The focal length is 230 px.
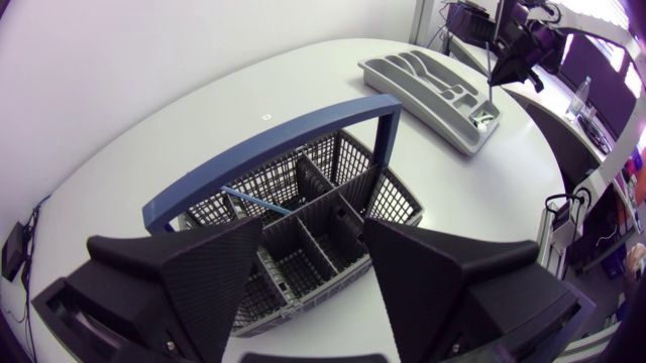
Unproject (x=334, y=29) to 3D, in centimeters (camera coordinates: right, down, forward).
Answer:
(8.5, -53.9, 79.8)

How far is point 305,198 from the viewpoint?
313mm

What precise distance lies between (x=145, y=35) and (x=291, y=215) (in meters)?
0.56

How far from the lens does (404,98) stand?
479mm

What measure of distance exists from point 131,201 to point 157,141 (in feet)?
0.53

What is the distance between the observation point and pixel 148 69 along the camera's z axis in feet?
1.47

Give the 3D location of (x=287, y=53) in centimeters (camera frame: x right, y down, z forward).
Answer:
(-8.8, -37.1, 70.0)

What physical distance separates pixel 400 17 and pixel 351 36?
40.6 cm

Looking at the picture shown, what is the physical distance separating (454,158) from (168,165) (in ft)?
1.92

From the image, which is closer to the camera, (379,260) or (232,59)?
(379,260)

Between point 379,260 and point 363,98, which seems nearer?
point 379,260

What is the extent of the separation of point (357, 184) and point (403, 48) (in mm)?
769

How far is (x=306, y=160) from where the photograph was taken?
0.893ft

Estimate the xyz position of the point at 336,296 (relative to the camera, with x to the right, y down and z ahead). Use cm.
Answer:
(3.0, 17.0, 25.8)

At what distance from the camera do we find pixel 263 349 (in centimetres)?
21.2

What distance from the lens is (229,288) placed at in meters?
0.07

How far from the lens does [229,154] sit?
0.415 feet

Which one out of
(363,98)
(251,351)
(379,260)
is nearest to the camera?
(379,260)

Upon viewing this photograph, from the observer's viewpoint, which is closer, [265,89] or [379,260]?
[379,260]

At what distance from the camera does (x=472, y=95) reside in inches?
19.59

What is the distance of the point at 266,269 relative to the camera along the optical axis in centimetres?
18.9

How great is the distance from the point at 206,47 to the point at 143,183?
1.319 ft

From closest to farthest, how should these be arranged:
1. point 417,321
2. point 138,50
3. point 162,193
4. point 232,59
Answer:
point 417,321 → point 162,193 → point 138,50 → point 232,59
